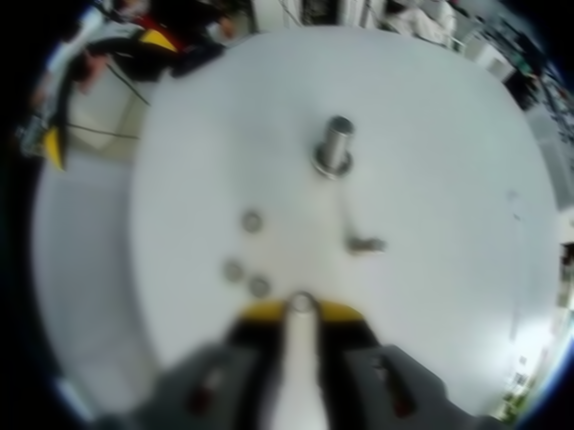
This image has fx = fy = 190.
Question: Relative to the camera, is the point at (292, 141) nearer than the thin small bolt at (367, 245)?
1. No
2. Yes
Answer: 1.

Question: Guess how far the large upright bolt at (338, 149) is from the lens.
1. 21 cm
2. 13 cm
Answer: 2.

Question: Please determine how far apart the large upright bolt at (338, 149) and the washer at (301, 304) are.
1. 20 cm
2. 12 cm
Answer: 2.

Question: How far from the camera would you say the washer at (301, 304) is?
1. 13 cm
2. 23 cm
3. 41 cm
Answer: 1.

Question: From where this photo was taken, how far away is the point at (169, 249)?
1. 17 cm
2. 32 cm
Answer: 1.

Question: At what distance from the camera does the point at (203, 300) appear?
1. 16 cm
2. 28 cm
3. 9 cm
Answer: 1.

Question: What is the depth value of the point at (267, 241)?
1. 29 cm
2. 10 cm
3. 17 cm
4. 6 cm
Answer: 3.

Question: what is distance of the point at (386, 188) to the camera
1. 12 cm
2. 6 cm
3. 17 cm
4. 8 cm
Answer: 3.

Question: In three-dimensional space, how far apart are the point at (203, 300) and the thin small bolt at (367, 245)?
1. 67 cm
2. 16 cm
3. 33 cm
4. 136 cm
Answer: 2.

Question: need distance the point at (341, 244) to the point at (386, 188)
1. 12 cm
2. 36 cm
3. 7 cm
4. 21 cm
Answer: 3.

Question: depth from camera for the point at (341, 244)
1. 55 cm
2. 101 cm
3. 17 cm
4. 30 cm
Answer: 3.

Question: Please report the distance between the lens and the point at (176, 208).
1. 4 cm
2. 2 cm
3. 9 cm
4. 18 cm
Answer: 4.

